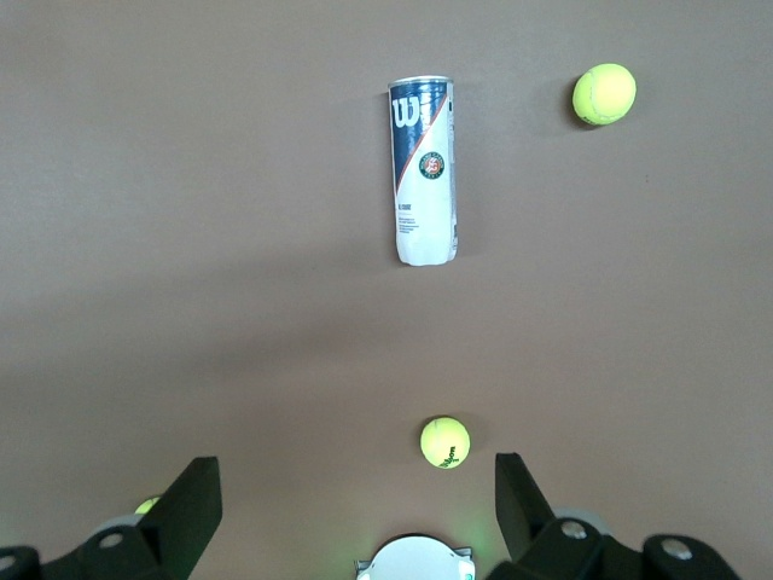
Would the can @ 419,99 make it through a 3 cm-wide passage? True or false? False.
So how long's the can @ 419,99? 21.0 cm.
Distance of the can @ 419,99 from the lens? 51.2 cm.
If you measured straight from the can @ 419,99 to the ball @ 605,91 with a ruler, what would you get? 21.2 cm.
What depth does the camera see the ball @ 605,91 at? 52.4 cm.
